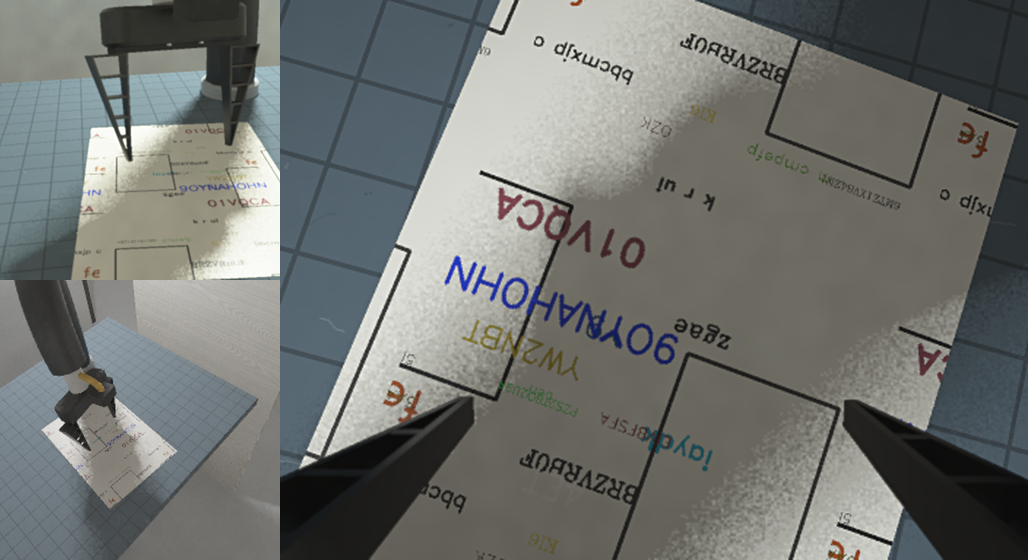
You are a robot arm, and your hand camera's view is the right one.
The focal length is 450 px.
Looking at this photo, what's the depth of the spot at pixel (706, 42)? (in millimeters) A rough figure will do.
It's about 178 millimetres away.
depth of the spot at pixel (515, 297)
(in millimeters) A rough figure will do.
The spot at pixel (515, 297) sits about 167 millimetres away.
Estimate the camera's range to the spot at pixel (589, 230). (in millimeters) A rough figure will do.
170 millimetres, roughly.
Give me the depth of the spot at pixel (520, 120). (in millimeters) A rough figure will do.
Maybe 172 millimetres.
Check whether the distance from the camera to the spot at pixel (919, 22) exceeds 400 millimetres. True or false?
false
